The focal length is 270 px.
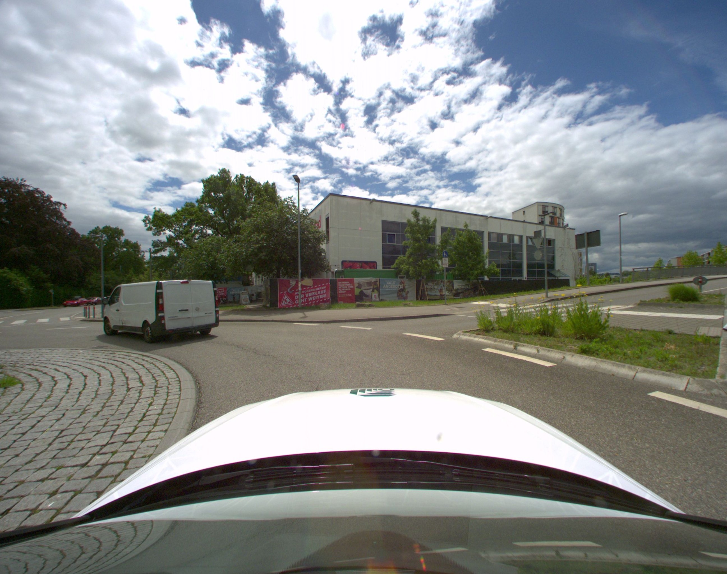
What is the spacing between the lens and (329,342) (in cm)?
757

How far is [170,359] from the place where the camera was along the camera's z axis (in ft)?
21.1

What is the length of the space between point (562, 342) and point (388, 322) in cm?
613

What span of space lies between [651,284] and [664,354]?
2323cm

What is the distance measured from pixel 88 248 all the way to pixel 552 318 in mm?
76927

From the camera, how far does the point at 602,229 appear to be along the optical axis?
2127cm

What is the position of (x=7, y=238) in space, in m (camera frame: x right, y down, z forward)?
(-55.22, -7.13, 41.66)

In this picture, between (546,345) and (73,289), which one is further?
(73,289)

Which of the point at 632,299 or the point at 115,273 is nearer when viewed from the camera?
the point at 632,299

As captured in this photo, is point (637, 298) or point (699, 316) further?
point (637, 298)

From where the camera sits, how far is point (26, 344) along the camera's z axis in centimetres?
902

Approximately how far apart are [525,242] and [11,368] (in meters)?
45.5

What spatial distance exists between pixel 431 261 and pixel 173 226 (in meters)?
33.1

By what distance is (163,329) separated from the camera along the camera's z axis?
26.4 feet

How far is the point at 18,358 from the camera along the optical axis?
6.92 metres

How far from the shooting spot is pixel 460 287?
25088 mm

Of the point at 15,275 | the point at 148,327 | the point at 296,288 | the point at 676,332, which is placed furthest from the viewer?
the point at 15,275

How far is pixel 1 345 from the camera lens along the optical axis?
906 centimetres

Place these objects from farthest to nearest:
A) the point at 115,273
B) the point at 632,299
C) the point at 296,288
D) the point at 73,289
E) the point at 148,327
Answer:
the point at 115,273 > the point at 73,289 > the point at 296,288 > the point at 632,299 > the point at 148,327

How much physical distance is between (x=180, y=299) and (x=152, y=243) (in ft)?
103

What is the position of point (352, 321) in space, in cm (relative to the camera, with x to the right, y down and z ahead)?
(-69, 156, 1181)

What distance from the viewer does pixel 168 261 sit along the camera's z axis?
3224cm

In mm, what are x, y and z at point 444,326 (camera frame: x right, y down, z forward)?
(2695, 1414, 9591)
